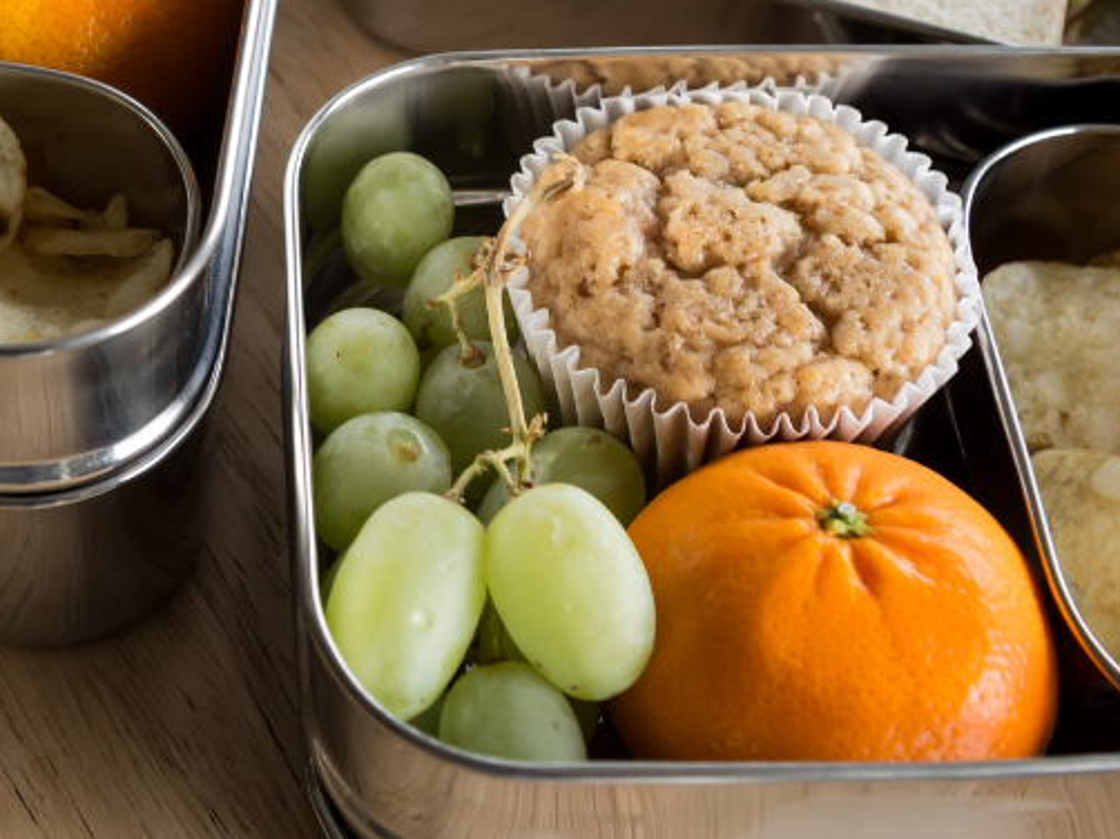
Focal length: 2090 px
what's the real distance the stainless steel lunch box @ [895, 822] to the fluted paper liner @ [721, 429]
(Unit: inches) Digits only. 2.4
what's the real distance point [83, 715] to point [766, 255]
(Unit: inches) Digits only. 4.5
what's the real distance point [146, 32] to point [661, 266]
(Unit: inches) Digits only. 3.2
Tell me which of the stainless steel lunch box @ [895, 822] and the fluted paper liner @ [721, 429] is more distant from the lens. fluted paper liner
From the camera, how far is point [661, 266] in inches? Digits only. 11.6
